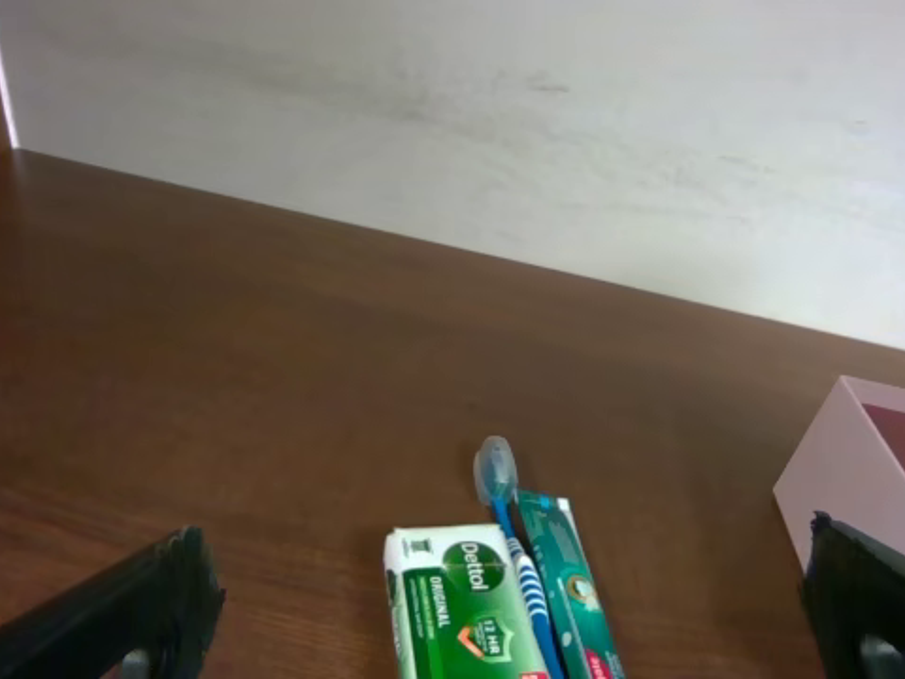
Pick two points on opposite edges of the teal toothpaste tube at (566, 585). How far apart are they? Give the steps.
Physical span ≈ 2.3 cm
Edge pixels: (547, 592), (592, 577)
Span in pixels = √((592 - 547)² + (592 - 577)²) = 47 px
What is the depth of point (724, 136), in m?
0.550
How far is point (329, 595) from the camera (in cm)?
27.2
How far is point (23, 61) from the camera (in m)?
0.578
